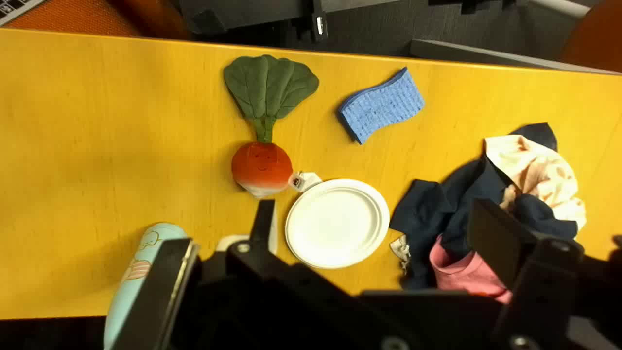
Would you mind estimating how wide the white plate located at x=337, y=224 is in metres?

0.177

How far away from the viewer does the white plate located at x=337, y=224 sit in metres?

0.598

